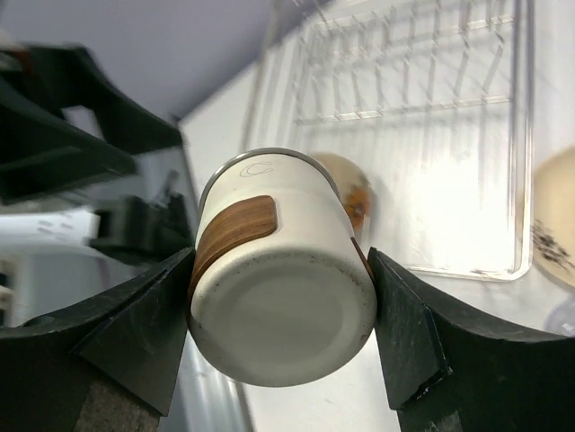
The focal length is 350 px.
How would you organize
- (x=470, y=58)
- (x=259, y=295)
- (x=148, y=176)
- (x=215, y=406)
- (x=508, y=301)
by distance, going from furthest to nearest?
(x=148, y=176) → (x=215, y=406) → (x=470, y=58) → (x=508, y=301) → (x=259, y=295)

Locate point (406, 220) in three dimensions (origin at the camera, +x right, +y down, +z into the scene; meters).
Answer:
(0.134, 0.007, 0.425)

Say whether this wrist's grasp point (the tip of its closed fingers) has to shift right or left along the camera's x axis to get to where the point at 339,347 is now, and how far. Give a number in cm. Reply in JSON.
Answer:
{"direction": "right", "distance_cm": 2.0}

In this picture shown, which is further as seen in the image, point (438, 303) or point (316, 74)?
point (316, 74)

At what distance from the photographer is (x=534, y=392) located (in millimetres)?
49

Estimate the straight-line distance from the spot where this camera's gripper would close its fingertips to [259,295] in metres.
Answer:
0.042

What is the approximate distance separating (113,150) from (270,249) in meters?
0.168

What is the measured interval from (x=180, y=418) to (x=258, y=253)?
511 millimetres

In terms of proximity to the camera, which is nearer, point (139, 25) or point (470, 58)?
point (470, 58)

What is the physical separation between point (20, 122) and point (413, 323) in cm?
24.6

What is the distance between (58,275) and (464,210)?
80.2 centimetres

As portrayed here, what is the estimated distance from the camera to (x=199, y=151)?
2.155 feet

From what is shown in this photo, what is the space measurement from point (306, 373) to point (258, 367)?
1.8 centimetres

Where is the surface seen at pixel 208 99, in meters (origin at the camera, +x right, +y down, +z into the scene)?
(-0.177, -0.235, 0.722)

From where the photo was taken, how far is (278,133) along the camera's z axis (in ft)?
1.868

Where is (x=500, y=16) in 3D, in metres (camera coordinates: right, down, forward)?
(0.259, -0.249, 0.440)

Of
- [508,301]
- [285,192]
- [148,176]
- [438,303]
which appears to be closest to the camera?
[438,303]

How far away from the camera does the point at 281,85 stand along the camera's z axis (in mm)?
599

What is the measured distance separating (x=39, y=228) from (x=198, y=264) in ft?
1.554

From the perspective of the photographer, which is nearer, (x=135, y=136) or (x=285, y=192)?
(x=285, y=192)

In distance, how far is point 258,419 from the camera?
0.443 m

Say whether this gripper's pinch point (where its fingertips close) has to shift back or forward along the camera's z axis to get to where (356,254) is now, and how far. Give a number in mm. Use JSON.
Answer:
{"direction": "back", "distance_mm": 31}

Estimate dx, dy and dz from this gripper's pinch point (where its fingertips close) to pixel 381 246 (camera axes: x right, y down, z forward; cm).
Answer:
(11.0, 2.0, 28.1)

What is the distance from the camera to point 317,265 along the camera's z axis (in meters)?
0.106

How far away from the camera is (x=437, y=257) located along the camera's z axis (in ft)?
1.292

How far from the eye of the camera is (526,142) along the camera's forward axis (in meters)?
0.383

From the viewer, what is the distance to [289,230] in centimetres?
11.0
